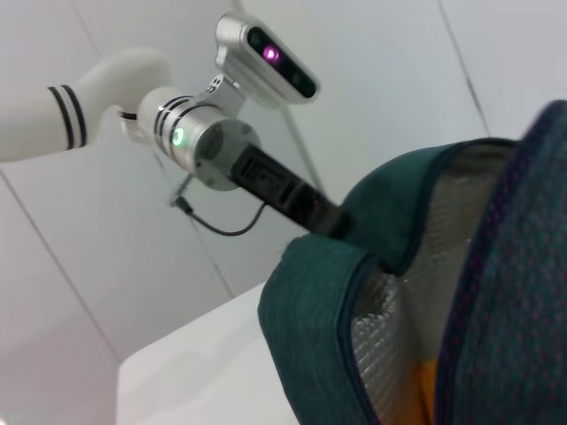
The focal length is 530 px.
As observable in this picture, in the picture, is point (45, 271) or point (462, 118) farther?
point (45, 271)

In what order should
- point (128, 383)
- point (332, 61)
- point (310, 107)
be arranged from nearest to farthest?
1. point (128, 383)
2. point (332, 61)
3. point (310, 107)

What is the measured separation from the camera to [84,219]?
4.902ft

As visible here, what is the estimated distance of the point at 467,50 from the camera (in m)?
0.689

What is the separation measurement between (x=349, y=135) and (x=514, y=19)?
577mm

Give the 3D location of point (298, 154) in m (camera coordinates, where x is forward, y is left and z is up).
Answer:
(1.575, -0.025, 0.178)

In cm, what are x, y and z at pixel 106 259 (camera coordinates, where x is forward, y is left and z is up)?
(152.3, 51.7, -12.7)

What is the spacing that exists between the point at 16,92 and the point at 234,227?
2.213ft

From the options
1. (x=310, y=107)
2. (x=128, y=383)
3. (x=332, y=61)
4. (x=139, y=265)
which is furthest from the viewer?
(x=139, y=265)

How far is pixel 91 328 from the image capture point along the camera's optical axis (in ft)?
5.076

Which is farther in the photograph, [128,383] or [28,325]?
[28,325]

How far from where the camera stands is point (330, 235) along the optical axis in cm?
37.8

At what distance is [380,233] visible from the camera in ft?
1.157

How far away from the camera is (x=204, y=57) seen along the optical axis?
4.865 ft

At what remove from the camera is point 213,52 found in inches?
58.63

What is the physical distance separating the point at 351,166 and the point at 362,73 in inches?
12.82

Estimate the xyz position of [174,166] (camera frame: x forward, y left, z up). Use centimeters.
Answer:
(151.6, 32.6, 13.9)

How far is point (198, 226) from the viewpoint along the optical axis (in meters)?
1.556

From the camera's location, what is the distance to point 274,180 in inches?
15.02

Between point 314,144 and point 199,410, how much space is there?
101.2 cm

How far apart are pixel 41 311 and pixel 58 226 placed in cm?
24.8

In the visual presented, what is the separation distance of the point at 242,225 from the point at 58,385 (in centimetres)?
70.0
